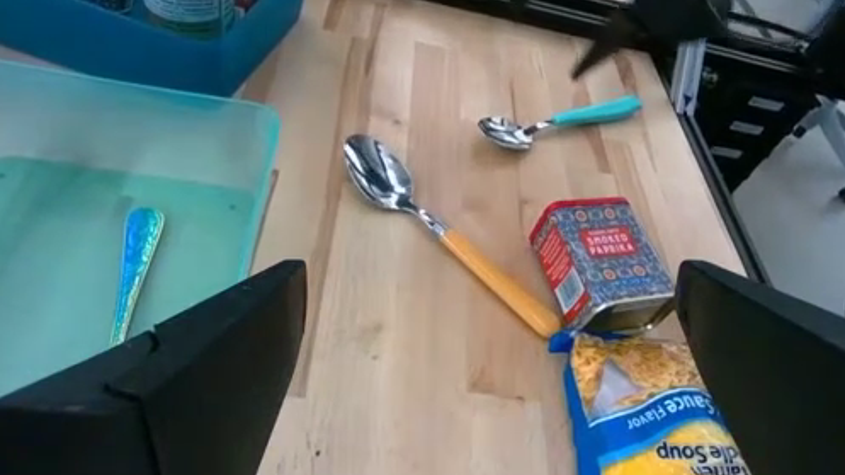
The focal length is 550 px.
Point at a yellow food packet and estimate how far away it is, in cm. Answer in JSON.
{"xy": [652, 434], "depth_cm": 28.0}
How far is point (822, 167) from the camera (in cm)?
211.0
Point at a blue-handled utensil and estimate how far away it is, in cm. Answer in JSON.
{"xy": [504, 131], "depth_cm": 44.9}
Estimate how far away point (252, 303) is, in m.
0.084
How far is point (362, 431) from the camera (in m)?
0.279
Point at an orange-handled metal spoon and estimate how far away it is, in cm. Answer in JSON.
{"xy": [379, 174], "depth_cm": 38.0}
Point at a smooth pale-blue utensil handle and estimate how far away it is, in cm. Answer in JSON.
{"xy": [614, 111], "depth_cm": 51.8}
